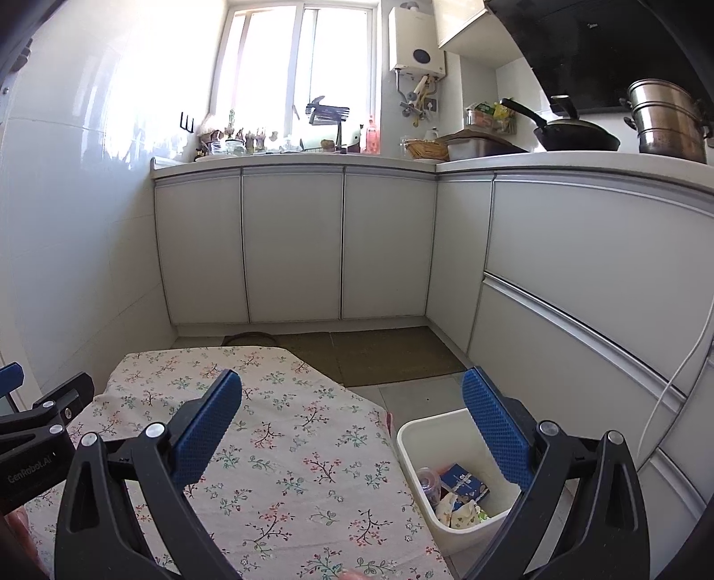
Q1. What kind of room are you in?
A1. You are in a kitchen with pale cabinets and a window at the far end.

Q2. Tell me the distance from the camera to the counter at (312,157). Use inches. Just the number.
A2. 37.5

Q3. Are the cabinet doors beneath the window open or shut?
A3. They are shut.

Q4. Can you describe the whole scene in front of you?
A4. A flower-patterned cloth covers a surface in the foreground, with a white bin holding some rubbish beside it. Behind them, pale cabinets run around the corner under a light worktop that holds a black pan, a stacked metal pot and various small items. A bright window and a white wall-mounted unit with pipes are at the back.

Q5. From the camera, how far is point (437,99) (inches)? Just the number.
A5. 55.0

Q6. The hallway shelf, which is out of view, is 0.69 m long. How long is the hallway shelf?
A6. The hallway shelf is 0.69 m long.

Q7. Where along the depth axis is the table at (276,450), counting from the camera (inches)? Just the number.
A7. 14.2

